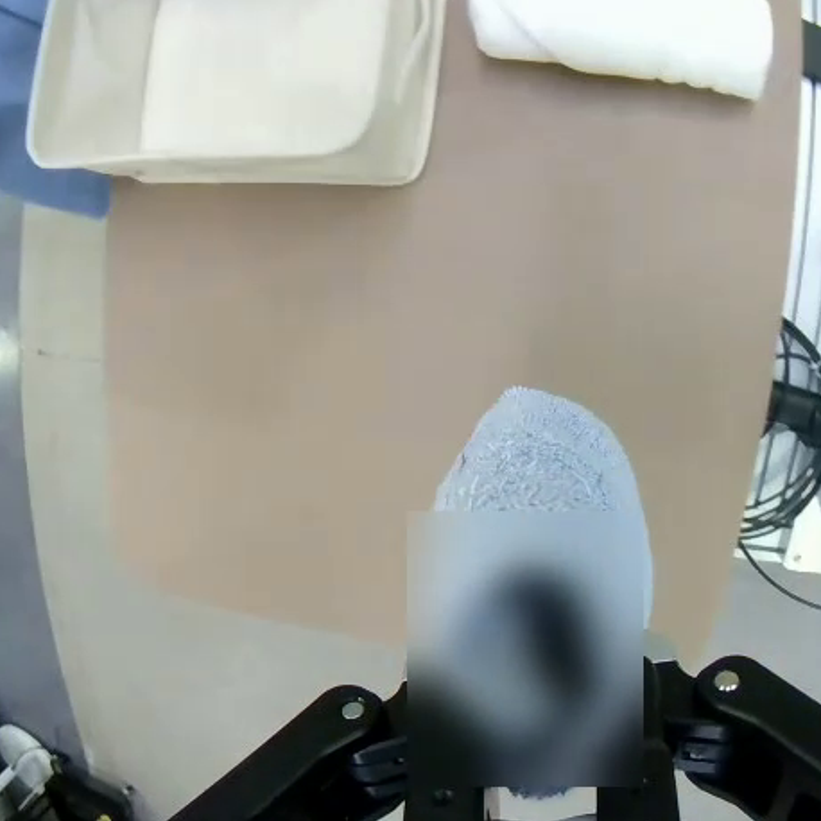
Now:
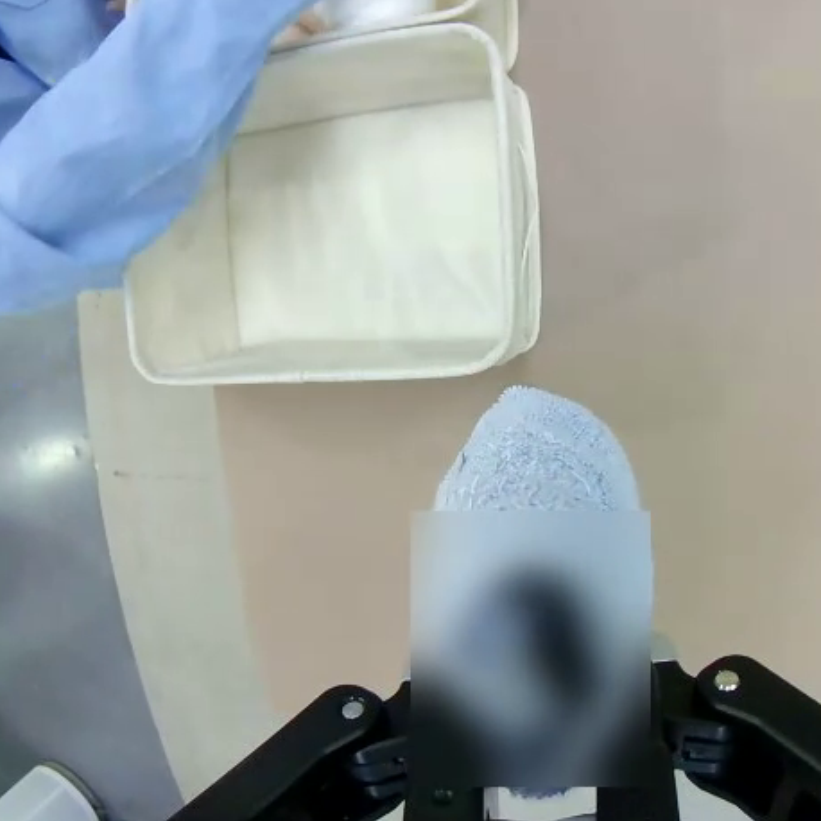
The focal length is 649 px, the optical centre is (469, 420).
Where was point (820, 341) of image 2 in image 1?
[721, 214]
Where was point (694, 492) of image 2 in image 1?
[569, 354]
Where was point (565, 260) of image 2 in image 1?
[461, 100]
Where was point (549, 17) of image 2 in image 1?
out of view
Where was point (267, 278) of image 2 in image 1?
[174, 100]
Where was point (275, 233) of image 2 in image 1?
[189, 59]
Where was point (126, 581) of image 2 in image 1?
[35, 466]
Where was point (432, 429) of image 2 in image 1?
[306, 257]
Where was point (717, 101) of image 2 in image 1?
out of view
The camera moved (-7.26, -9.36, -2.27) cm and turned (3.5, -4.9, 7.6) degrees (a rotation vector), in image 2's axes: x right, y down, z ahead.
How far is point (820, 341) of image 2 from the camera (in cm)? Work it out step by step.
Same point in image 1: (721, 214)
Lens distortion: too large to triangulate
Estimated depth: about 47.3 cm
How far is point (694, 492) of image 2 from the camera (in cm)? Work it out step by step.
Same point in image 1: (569, 354)
Lens distortion: too large to triangulate
Estimated depth: about 51.7 cm
